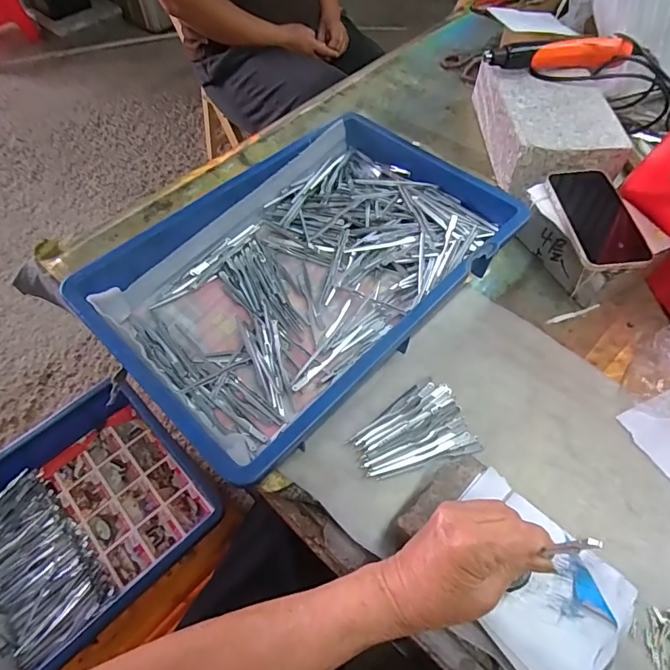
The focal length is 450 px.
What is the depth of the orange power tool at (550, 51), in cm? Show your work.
Edges: (485, 57), (633, 51)
Actual size parallel to the image plane: about 20.9 cm
Size in the image = sqrt((633 - 485)^2 + (57 - 51)^2) = 148 px
Distance from the camera = focal length * actual size / size in the image = 450 * 20.9 / 148 = 63.5 cm
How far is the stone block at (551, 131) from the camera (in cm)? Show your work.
Edges: (481, 136), (628, 136)
Actual size parallel to the image plane: about 21.2 cm
Size in the image = 628 - 481 = 147 px
Distance from the camera = focal length * actual size / size in the image = 450 * 21.2 / 147 = 64.9 cm
